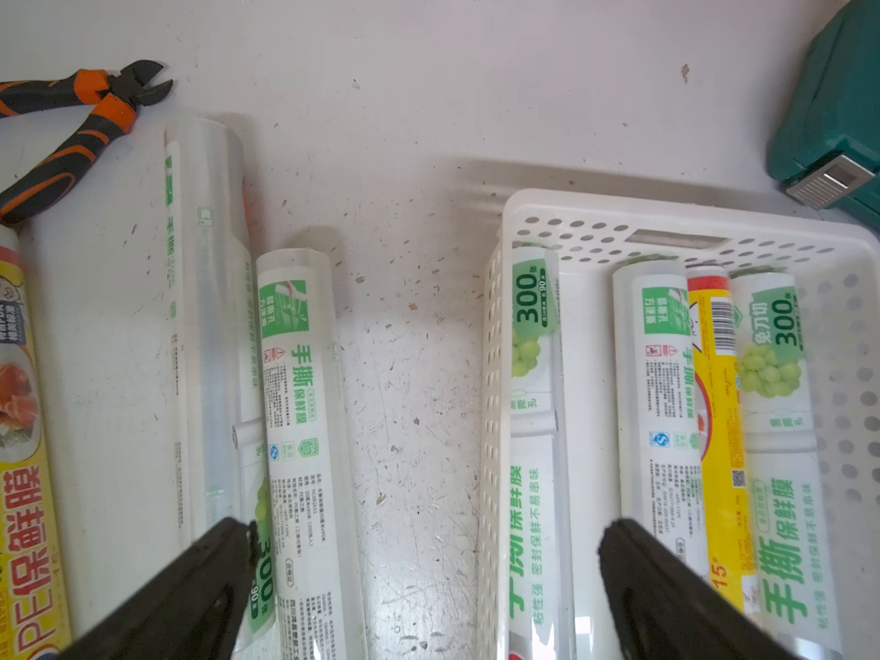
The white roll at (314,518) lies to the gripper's left.
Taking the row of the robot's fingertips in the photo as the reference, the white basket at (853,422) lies above it.
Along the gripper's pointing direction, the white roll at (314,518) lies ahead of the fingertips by 7.8 cm.
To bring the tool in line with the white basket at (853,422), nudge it right.
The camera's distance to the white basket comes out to 24.1 cm.
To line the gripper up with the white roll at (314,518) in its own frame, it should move 6.4 cm to the left and 9.6 cm down.
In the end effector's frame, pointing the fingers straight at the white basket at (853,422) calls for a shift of 27.9 cm to the right and 7.3 cm down.
